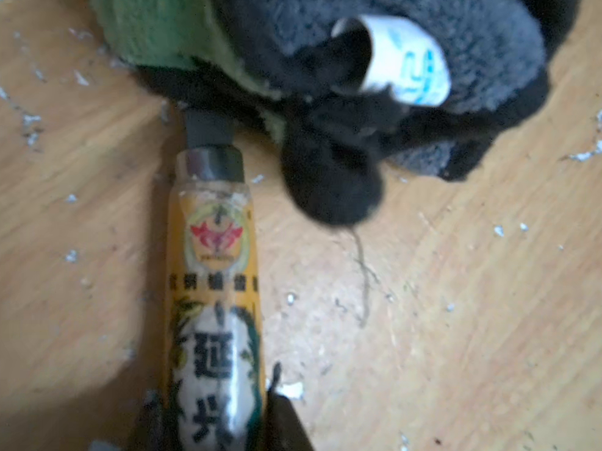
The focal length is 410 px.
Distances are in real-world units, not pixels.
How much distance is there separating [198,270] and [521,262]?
107 millimetres

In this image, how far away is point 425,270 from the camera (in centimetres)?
13.1

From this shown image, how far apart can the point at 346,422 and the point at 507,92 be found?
0.274ft

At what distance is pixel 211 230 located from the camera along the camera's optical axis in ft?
0.275

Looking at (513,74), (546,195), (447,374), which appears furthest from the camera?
(546,195)

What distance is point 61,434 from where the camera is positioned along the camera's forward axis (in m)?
0.087

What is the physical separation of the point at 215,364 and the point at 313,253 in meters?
0.044

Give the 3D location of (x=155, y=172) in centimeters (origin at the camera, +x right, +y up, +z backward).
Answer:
(-3.7, 1.2, -9.9)

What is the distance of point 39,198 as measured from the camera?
87 millimetres

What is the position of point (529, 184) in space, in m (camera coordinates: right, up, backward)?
(0.070, 0.013, -0.150)

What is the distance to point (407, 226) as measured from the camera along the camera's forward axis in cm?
13.0

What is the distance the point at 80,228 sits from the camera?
91mm

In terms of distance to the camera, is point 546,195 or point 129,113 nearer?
point 129,113

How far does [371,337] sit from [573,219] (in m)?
0.082

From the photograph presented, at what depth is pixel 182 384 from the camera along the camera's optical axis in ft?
0.265

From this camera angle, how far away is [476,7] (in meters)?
0.068

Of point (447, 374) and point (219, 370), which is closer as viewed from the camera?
point (219, 370)
